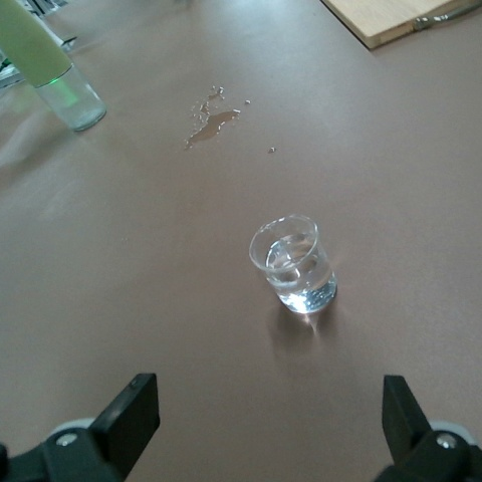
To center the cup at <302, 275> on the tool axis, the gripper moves 14 mm to the right and 28 mm up.
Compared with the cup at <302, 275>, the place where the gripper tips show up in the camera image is lower.
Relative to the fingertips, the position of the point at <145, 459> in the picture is lower.
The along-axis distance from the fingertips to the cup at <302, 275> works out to 93 mm.
